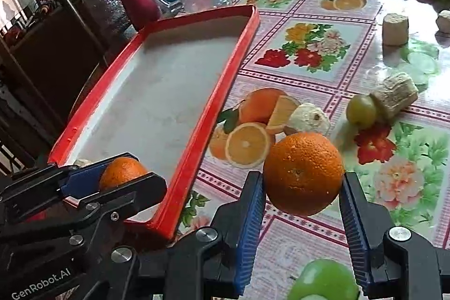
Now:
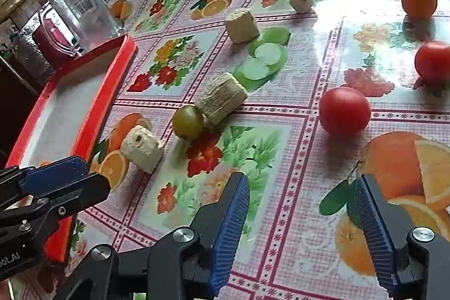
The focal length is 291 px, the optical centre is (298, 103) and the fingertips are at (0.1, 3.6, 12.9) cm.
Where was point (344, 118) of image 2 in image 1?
out of view
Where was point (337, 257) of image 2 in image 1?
out of view
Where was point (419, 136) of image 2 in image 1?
out of view
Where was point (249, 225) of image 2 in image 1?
[431, 213]
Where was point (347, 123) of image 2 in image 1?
out of view
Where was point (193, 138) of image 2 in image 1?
[364, 127]
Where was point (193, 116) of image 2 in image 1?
[372, 106]
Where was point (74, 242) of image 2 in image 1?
[187, 218]
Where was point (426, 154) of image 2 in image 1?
out of view
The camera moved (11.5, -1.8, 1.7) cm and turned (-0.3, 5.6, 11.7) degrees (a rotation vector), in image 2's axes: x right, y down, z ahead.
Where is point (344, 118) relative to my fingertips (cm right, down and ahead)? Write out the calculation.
Same point in image 1: out of view, so can't triangulate
Estimated depth ≈ 17.2 cm
Right of the camera = (x - centre x) × depth / focal length = (344 - 298) × 17.2 / 291 = 2.7 cm
Down from the camera = (y - centre y) × depth / focal length = (118 - 103) × 17.2 / 291 = 0.9 cm
Offset = (right, down, depth) - fingertips = (2.7, 0.9, 17.2) - (0.1, 3.6, 12.9) = (2.6, -2.7, 4.3) cm
Between the fingers? no
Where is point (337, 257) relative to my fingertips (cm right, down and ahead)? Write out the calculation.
Same point in image 1: out of view, so can't triangulate
Estimated depth ≈ 13.9 cm
Right of the camera ≈ 2.1 cm
Down from the camera ≈ 8.2 cm
Offset = (right, down, depth) - fingertips = (2.1, 8.2, 13.9) - (0.1, 3.6, 12.9) = (2.0, 4.6, 1.0) cm
Between the fingers? no
